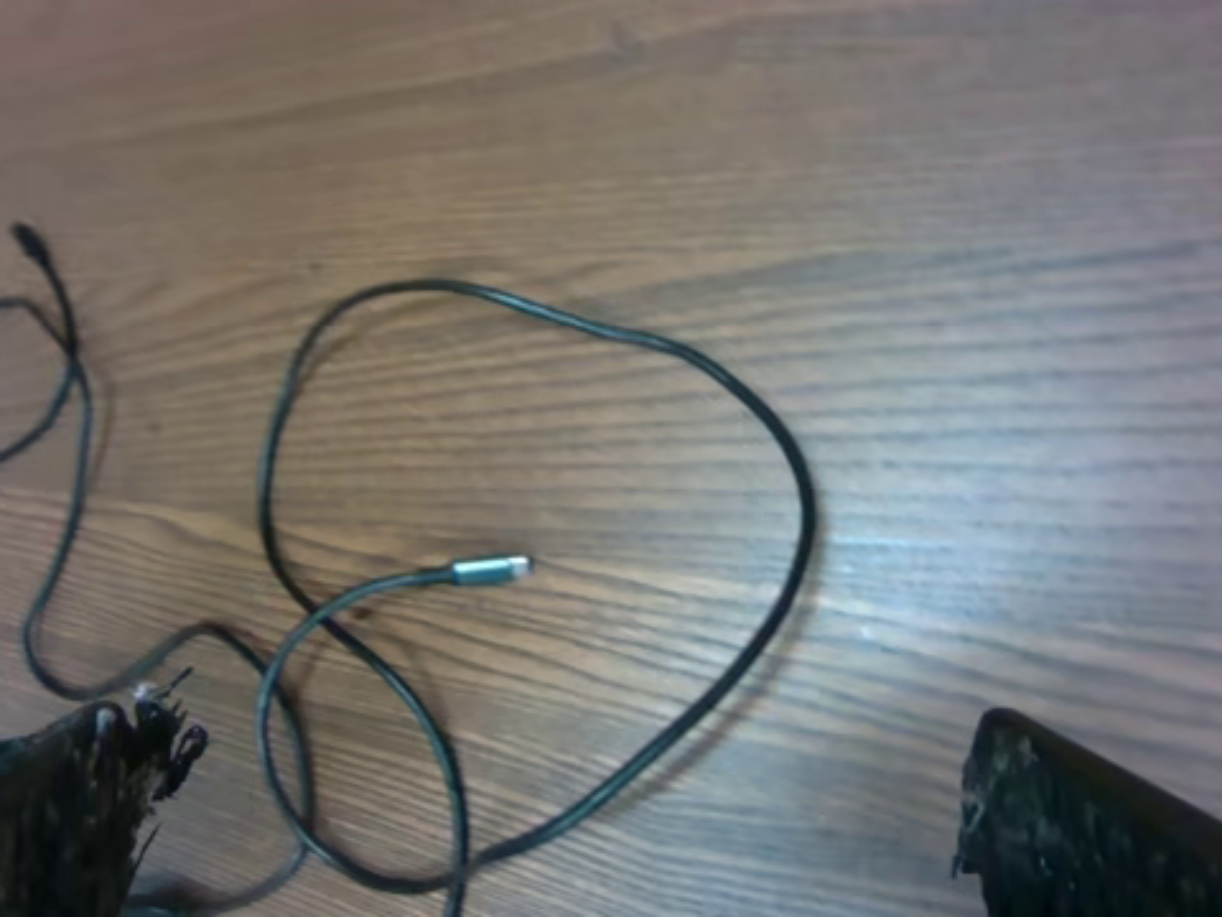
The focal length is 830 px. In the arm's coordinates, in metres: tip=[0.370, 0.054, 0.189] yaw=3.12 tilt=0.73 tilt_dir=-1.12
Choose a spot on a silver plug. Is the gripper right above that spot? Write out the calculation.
Silver plug: at (487, 571)
Where the gripper would land: (797, 677)
Error right in the picture: about -0.113 m
Error up in the picture: about 0.037 m
Picture right, in the arm's axes = (cos(yaw), sin(yaw)) = (cos(3.12), sin(3.12)) = (-1.000, 0.022)
Picture up, in the arm's axes = (-sin(yaw), cos(yaw)) = (-0.022, -1.000)
Move = error right * picture right + error up * picture up = -0.113 * (-1.000, 0.022) + 0.037 * (-0.022, -1.000) = (0.112, -0.039) m
Target = tip + move = (0.370, 0.054) + (0.112, -0.039) = (0.482, 0.015) m
Distance to move = sqrt(0.112^2 + (-0.039)^2) = 0.119 m
Lined up (within 0.02 m)? 0.119 >= 0.02, so no
